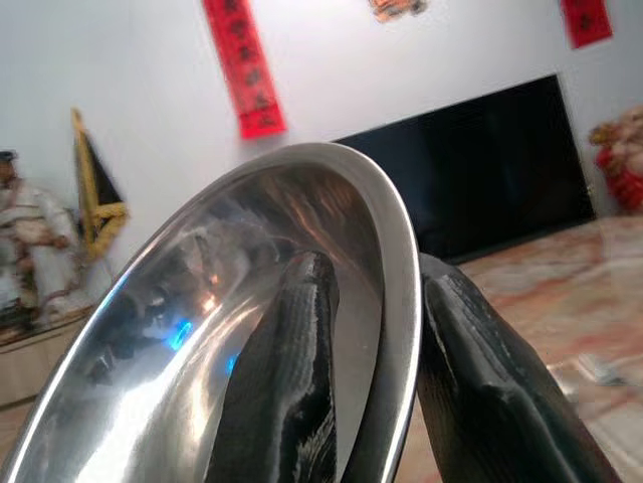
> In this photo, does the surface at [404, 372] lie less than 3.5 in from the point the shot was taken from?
yes
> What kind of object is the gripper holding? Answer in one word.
Bowl
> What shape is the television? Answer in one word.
Rectangular
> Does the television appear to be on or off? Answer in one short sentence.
The television appears to be off.
